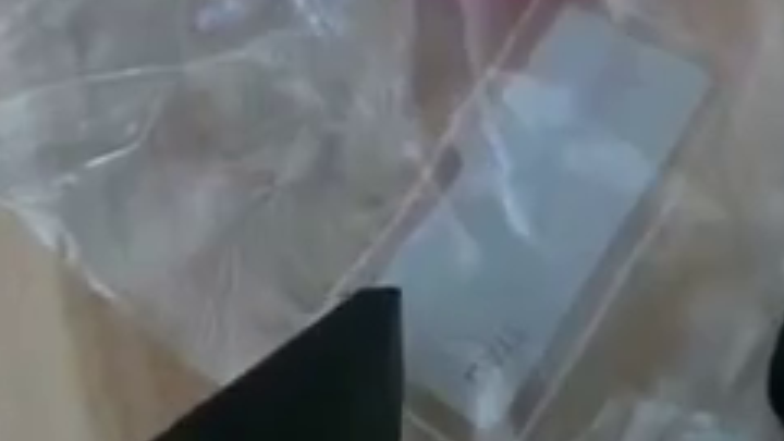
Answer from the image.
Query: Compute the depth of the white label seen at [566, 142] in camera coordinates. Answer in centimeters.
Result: approx. 11.5 centimeters
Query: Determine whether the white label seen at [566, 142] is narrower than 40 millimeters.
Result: yes
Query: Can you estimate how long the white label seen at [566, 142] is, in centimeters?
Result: approx. 4.4 centimeters
